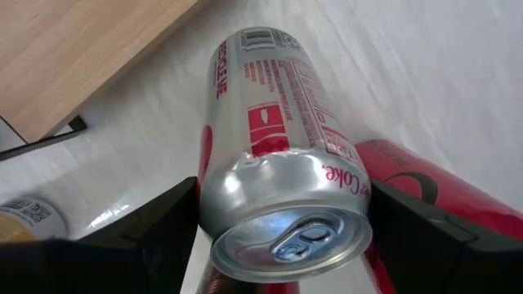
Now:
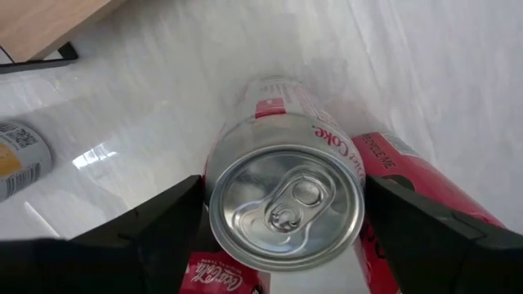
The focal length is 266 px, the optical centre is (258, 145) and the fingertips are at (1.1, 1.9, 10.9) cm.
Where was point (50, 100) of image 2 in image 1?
[62, 170]
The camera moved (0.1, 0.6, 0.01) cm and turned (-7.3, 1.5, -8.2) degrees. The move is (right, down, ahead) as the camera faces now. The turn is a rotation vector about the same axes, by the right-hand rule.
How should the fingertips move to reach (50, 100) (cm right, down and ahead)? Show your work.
In image 1: (62, 170)
Lens distortion: small
Without the rotation = (62, 170) rotated by (7.3, -1.5, 8.2) degrees = (51, 107)
Disparity in y = 107 - 100 = 7 px, too small to triangulate
Depth by eye ≈ 20.5 cm
Right of the camera ≈ -16.3 cm
Down from the camera ≈ -3.5 cm
From the fingertips = (right, down, depth) - fingertips = (-16.3, -3.5, 20.5) - (1.1, 1.9, 10.9) = (-17.4, -5.4, 9.6) cm
Would closing now pinch that exact spot? no
